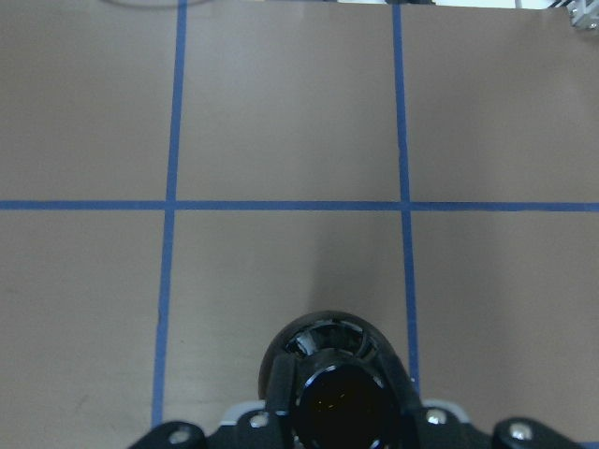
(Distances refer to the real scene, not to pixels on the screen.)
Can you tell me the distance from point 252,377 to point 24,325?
0.721ft

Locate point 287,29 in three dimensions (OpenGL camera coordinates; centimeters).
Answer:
(-1.7, 21.4, -47.8)

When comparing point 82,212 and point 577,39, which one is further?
point 577,39

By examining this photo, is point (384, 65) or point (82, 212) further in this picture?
point (384, 65)

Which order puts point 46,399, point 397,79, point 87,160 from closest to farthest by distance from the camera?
point 46,399 → point 87,160 → point 397,79

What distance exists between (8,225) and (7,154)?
0.074m

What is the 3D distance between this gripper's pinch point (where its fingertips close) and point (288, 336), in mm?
51

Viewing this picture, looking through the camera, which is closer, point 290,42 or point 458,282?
point 458,282

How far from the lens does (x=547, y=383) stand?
1.380 feet

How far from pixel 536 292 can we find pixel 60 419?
47.2cm

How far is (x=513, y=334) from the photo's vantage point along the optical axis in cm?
42.8

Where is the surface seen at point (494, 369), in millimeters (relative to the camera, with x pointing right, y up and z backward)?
(186, -143, -421)

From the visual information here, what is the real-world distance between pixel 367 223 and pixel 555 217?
0.200m

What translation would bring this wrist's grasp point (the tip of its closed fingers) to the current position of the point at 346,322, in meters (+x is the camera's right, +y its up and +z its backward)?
(0.009, 0.011, -0.048)

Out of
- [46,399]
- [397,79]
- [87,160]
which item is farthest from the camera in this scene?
[397,79]

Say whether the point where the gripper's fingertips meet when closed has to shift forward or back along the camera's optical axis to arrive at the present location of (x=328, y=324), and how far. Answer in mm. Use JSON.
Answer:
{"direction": "forward", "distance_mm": 47}

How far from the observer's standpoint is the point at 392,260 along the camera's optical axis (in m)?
0.436

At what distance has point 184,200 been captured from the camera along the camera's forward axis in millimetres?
436

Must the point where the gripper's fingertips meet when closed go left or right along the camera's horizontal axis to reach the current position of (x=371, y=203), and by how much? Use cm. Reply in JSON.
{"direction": "right", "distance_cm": 5.8}

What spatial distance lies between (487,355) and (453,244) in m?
0.113

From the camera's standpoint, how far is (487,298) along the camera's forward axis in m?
0.434

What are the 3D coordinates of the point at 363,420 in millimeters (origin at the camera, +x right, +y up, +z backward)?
(19, -63, -139)

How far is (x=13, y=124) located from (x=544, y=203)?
1.828 feet

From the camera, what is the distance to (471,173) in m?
0.458

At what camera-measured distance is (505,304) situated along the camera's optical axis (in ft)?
1.422

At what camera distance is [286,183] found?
0.445m

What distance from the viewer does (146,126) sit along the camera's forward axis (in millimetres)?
449
